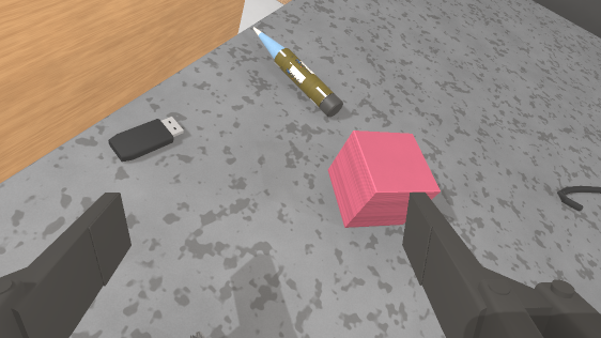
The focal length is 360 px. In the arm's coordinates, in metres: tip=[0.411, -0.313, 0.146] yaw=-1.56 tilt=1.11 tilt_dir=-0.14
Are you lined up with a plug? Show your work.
Plug: at (144, 138)
Spot straight below the gripper: (231, 286)
Error right in the picture ≈ -0.065 m
Error up in the picture ≈ 0.084 m
Picture right, in the arm's axes = (cos(yaw), sin(yaw)) = (cos(-1.56), sin(-1.56)) = (0.011, -1.000)
Picture up, in the arm's axes = (-sin(yaw), cos(yaw)) = (1.000, 0.011)
Move = error right × picture right + error up × picture up = -0.065 × (0.011, -1.000) + 0.084 × (1.000, 0.011) = (0.083, 0.066) m
Target = tip + move = (0.411, -0.313) + (0.083, 0.066) = (0.494, -0.247) m
Length of the move = √(0.083² + 0.066²) = 0.106 m
Lined up (within 0.02 m)? 0.106 ≥ 0.02, so no
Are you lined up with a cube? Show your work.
Cube: at (379, 178)
Spot straight below the gripper: (231, 286)
Error right in the picture ≈ 0.073 m
Error up in the picture ≈ 0.055 m
Picture right, in the arm's axes = (cos(yaw), sin(yaw)) = (cos(-1.56), sin(-1.56)) = (0.011, -1.000)
Picture up, in the arm's axes = (-sin(yaw), cos(yaw)) = (1.000, 0.011)
Move = error right × picture right + error up × picture up = 0.073 × (0.011, -1.000) + 0.055 × (1.000, 0.011) = (0.056, -0.072) m
Target = tip + move = (0.411, -0.313) + (0.056, -0.072) = (0.467, -0.385) m
Length of the move = √(0.056² + (-0.072)²) = 0.091 m
Lined up (within 0.02 m)? 0.091 ≥ 0.02, so no
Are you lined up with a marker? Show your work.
Marker: at (303, 76)
Spot straight below the gripper: (231, 286)
Error right in the picture ≈ 0.038 m
Error up in the picture ≈ 0.172 m
Picture right, in the arm's axes = (cos(yaw), sin(yaw)) = (cos(-1.56), sin(-1.56)) = (0.011, -1.000)
Picture up, in the arm's axes = (-sin(yaw), cos(yaw)) = (1.000, 0.011)
Move = error right × picture right + error up × picture up = 0.038 × (0.011, -1.000) + 0.172 × (1.000, 0.011) = (0.172, -0.036) m
Target = tip + move = (0.411, -0.313) + (0.172, -0.036) = (0.583, -0.349) m
Length of the move = √(0.172² + (-0.036)²) = 0.176 m
Lined up (within 0.02 m)? 0.176 ≥ 0.02, so no
